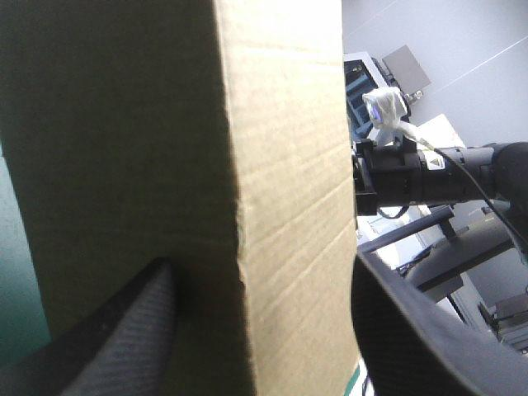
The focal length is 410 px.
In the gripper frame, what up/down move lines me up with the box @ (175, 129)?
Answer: Shift 4.5 cm up.
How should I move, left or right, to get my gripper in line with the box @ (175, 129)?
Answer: That's left.
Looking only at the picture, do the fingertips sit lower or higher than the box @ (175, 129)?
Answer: The fingertips are lower in the picture.
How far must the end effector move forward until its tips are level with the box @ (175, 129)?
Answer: Around 0.6 cm forward.
